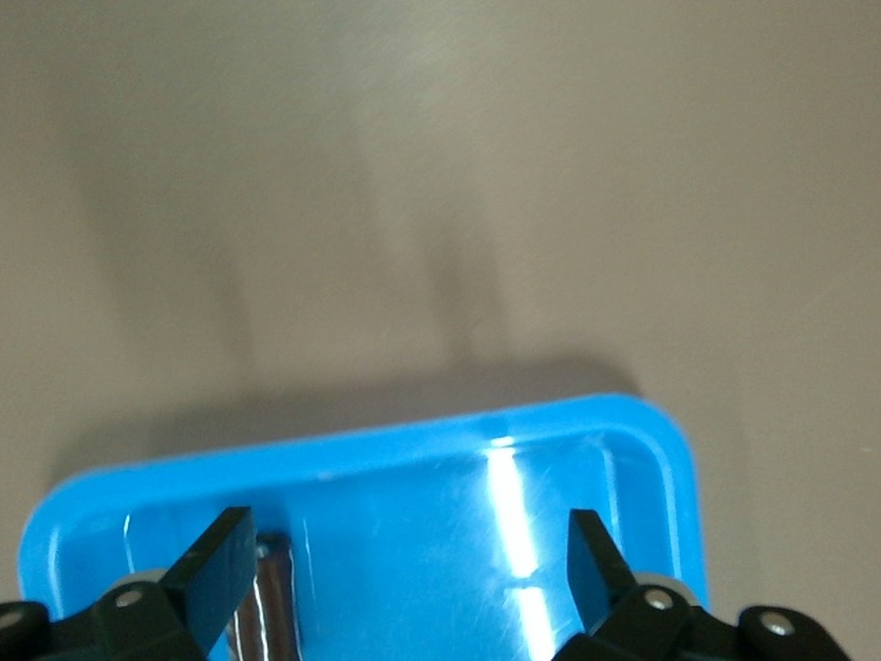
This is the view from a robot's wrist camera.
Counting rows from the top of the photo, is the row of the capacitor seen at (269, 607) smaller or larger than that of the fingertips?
Larger
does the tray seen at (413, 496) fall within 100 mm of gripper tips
Yes
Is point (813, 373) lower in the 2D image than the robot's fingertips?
No
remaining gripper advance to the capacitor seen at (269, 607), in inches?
1.6 in
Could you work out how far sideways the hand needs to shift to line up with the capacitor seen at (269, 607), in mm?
Left: 60 mm
